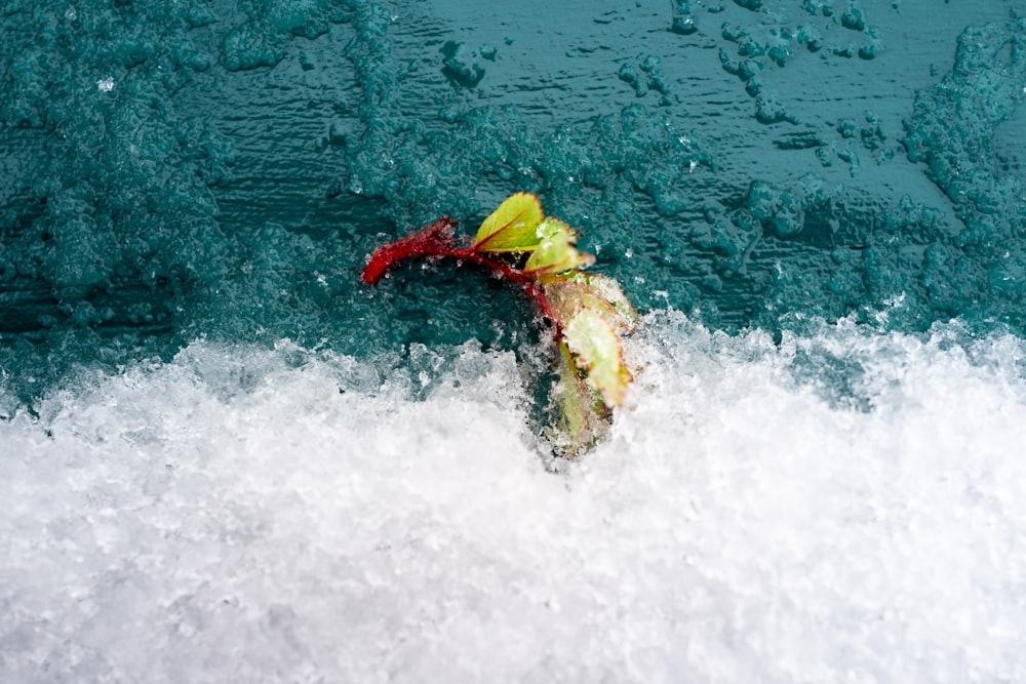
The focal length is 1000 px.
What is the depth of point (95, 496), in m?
0.149
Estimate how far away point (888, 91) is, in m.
0.163
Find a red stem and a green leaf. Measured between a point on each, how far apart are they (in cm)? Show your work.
Red stem: at (448, 249), depth ≈ 15.3 cm
Green leaf: at (575, 409), depth ≈ 15.0 cm
Gap across the image ≈ 3.1 cm
Depth gap = 15.3 − 15.0 = 0.3 cm
Total distance = √(gap across the image² + depth gap²) = √(3.1² + 0.3²) = 3.1 cm
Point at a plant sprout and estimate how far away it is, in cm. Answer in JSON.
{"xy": [553, 297], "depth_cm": 15.0}
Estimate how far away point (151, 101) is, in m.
0.158
